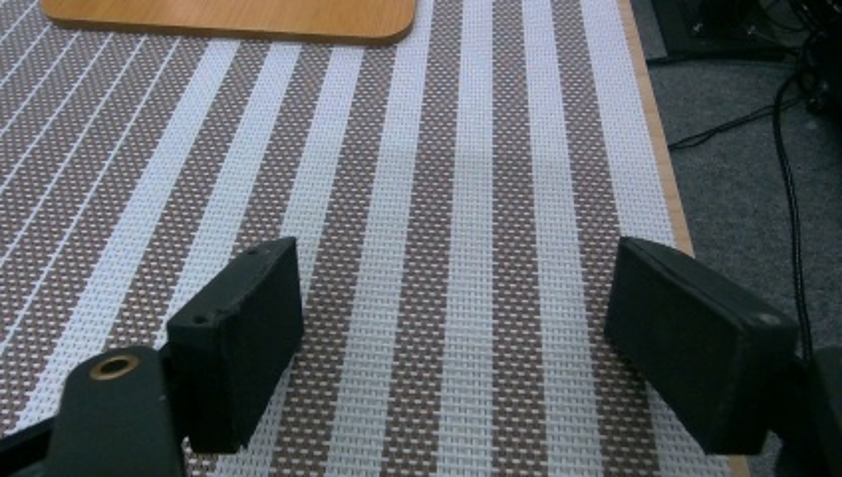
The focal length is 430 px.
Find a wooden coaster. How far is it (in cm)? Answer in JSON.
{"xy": [364, 22], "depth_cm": 15.5}
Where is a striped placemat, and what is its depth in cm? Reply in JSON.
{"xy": [443, 154], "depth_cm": 12.9}
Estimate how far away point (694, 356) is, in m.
0.067
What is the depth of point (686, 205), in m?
0.919
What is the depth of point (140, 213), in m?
0.119
